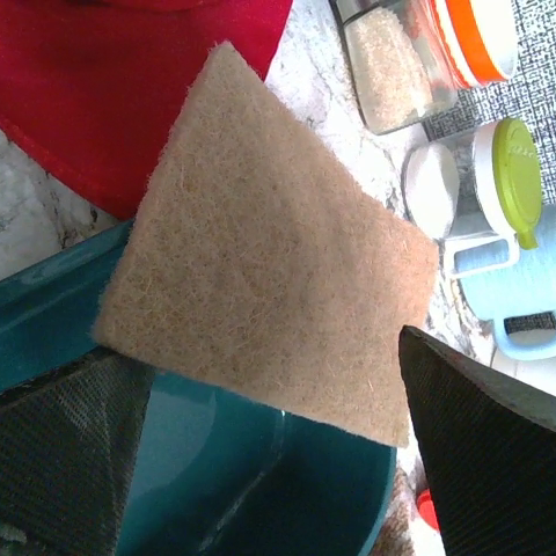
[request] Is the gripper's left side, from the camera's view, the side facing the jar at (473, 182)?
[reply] No
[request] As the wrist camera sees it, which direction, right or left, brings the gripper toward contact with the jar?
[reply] Right
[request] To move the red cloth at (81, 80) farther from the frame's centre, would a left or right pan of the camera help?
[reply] Right
